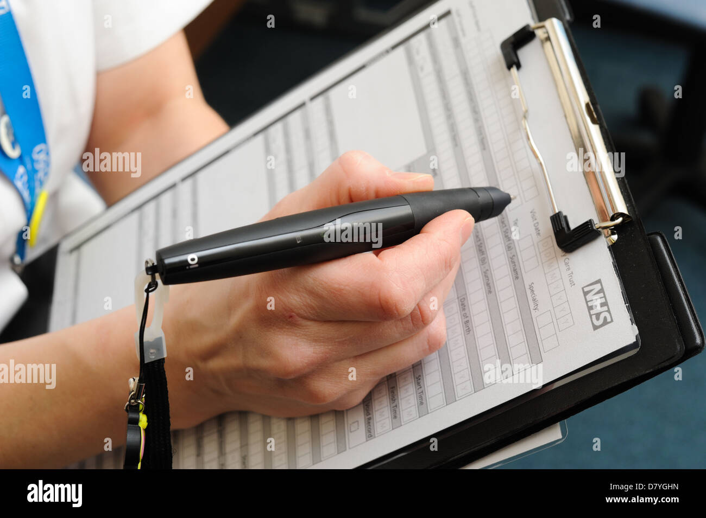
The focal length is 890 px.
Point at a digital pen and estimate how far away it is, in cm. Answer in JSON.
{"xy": [318, 235], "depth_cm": 37.0}
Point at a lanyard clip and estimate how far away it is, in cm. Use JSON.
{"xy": [156, 324], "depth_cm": 39.1}
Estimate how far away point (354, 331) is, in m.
0.394
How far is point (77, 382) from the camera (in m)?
0.460
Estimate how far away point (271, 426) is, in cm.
43.3
